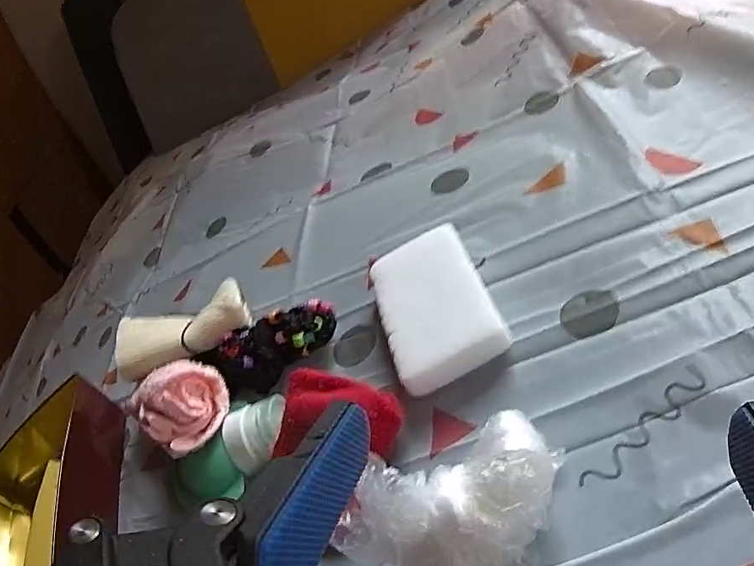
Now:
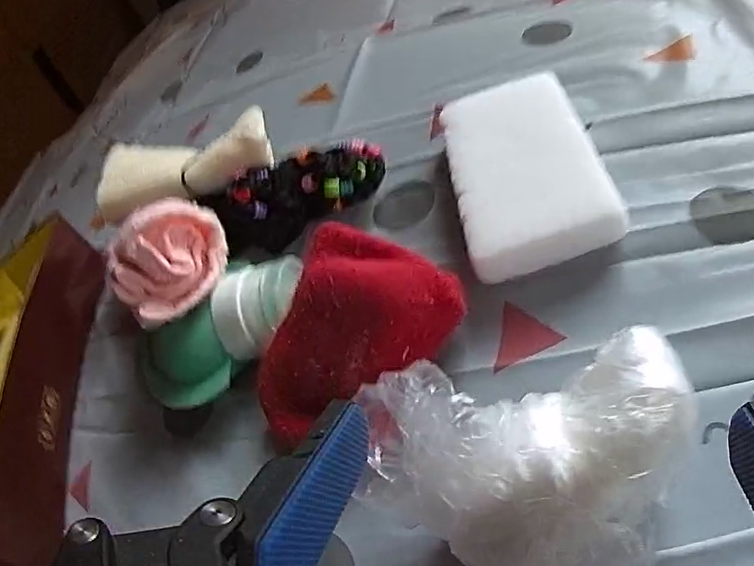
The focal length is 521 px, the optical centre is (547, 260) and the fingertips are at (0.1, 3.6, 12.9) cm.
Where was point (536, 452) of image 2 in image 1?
[441, 499]
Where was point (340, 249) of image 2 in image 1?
[309, 386]
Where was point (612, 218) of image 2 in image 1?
[497, 336]
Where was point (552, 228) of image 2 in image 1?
[455, 350]
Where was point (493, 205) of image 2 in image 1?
[412, 339]
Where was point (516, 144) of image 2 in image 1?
[425, 289]
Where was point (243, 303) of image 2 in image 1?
[246, 432]
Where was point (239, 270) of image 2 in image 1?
[239, 408]
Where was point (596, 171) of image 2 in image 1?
[483, 301]
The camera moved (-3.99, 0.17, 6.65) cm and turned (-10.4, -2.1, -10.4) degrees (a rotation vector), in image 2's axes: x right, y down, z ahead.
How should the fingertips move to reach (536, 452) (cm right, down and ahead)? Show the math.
Same point in image 1: (441, 499)
Lens distortion: too large to triangulate
Depth by eye ≈ 11.2 cm
Right of the camera ≈ -0.2 cm
Down from the camera ≈ 4.3 cm
Offset = (right, down, depth) - fingertips = (-0.2, 4.3, 11.2) - (0.1, 3.6, 12.9) = (-0.3, 0.7, -1.7) cm
Between the fingers? yes
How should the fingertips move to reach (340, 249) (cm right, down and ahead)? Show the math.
Same point in image 1: (309, 386)
Lens distortion: too large to triangulate
Depth by eye ≈ 16.5 cm
Right of the camera ≈ -6.9 cm
Down from the camera ≈ -0.4 cm
Offset = (right, down, depth) - fingertips = (-6.9, -0.4, 16.5) - (0.1, 3.6, 12.9) = (-7.0, -4.0, 3.6) cm
Between the fingers? no
